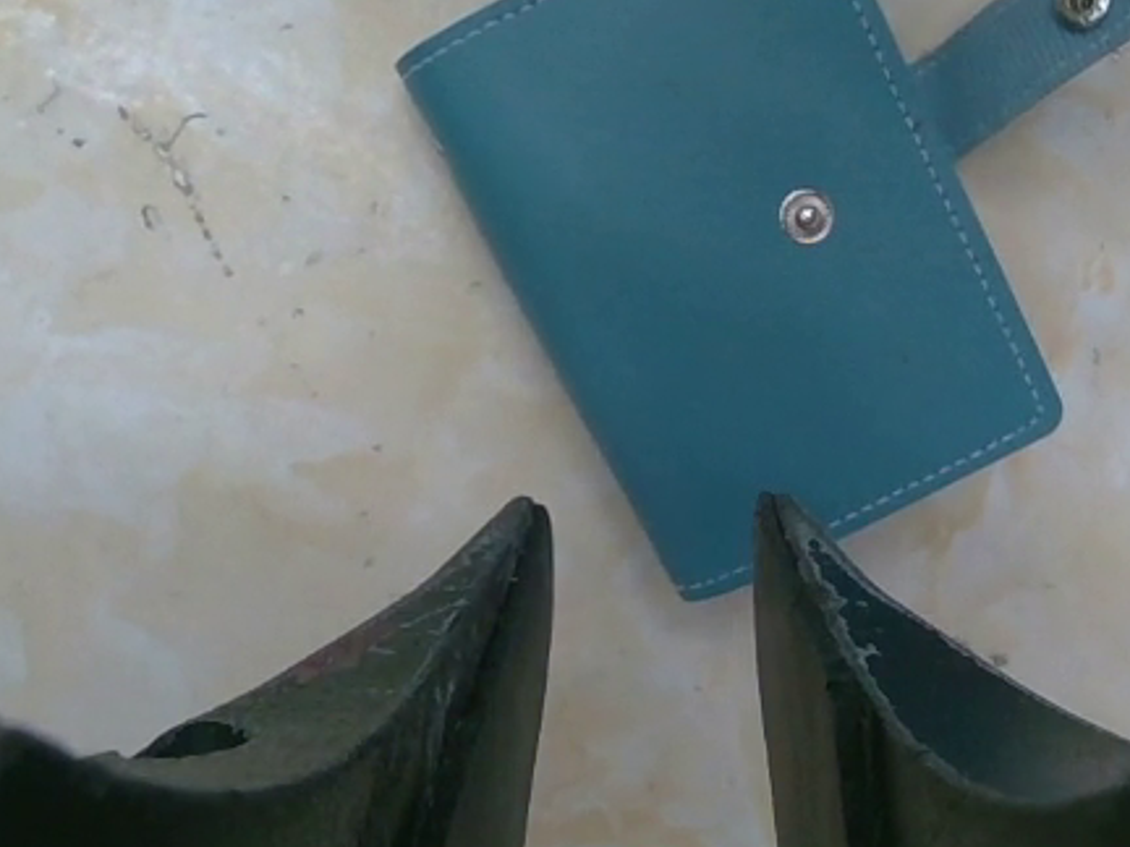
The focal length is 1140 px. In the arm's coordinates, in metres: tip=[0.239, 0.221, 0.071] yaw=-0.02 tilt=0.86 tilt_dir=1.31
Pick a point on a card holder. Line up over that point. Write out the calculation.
Card holder: pixel (691, 126)
Going straight down, the gripper lands at: (566, 470)
Offset right in the image ≈ 0.015 m
Offset up in the image ≈ 0.058 m
Image right, in the arm's axes = (cos(yaw), sin(yaw)) = (cos(-0.02), sin(-0.02)) = (1.000, -0.020)
Image up, in the arm's axes = (-sin(yaw), cos(yaw)) = (0.020, 1.000)
Move = offset right * image right + offset up * image up = 0.015 * (1.000, -0.020) + 0.058 * (0.020, 1.000) = (0.016, 0.058) m
Target = tip + move = (0.239, 0.221) + (0.016, 0.058) = (0.255, 0.279) m
Length of the move = sqrt(0.016^2 + 0.058^2) = 0.060 m
Lined up to begin with (within 0.02 m)? 0.060 >= 0.02, so no
